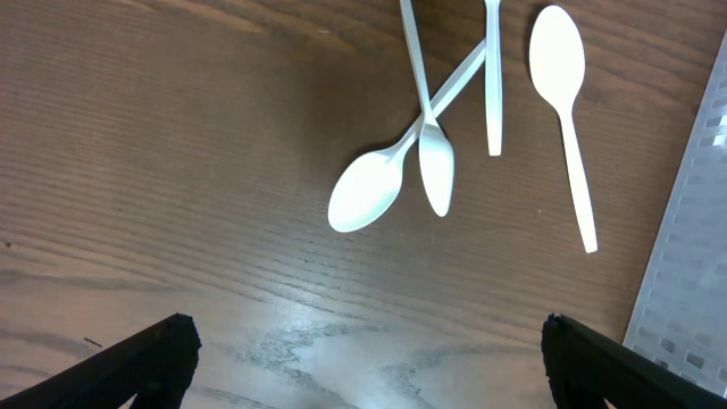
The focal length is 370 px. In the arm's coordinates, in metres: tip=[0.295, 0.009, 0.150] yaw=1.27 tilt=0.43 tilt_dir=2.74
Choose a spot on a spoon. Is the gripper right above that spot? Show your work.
Spoon: at (557, 44)
Spot straight below the gripper: (353, 246)
Error right in the picture ≈ 0.132 m
Error up in the picture ≈ 0.137 m
Picture right, in the arm's axes = (cos(yaw), sin(yaw)) = (cos(1.27), sin(1.27)) = (0.296, 0.955)
Picture up, in the arm's axes = (-sin(yaw), cos(yaw)) = (-0.955, 0.296)
Move = error right × picture right + error up × picture up = 0.132 × (0.296, 0.955) + 0.137 × (-0.955, 0.296) = (-0.092, 0.167) m
Goal = tip + move = (0.295, 0.009) + (-0.092, 0.167) = (0.203, 0.176) m
Length of the move = √((-0.092)² + 0.167²) = 0.191 m
Lined up (within 0.02 m)? 0.191 ≥ 0.02, so no
